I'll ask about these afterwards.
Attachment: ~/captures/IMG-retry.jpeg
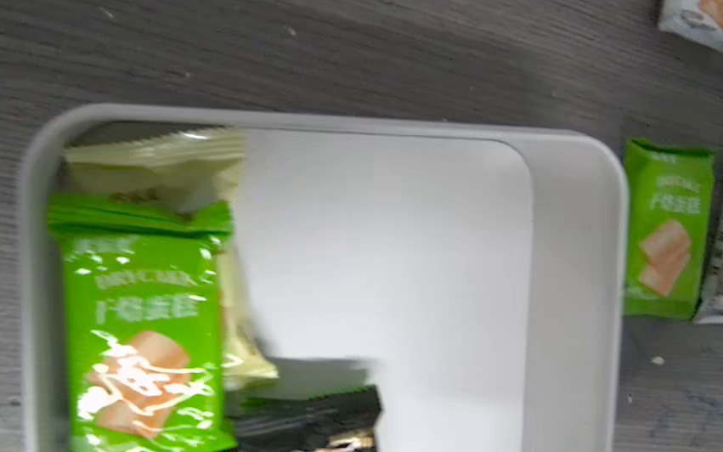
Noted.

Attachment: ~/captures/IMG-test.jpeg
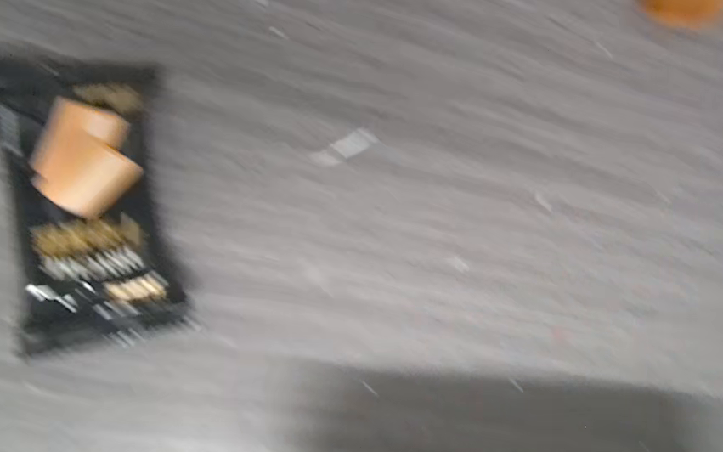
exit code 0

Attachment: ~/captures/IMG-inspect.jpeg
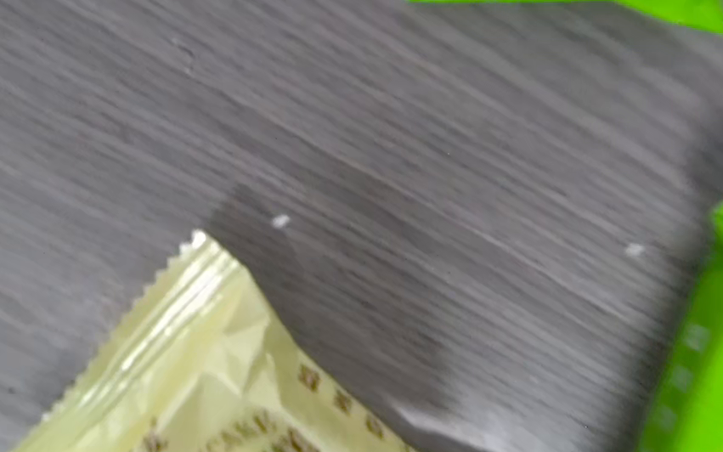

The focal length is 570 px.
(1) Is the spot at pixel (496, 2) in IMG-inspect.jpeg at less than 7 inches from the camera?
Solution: Yes.
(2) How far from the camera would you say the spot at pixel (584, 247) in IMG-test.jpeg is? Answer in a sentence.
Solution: The camera is 9.3 inches from the spot at pixel (584, 247) in IMG-test.jpeg.
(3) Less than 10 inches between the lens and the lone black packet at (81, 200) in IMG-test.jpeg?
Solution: Yes.
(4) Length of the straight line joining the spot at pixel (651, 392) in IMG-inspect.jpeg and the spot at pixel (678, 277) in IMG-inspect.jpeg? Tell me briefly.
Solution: Estimated: 0.9 inches.
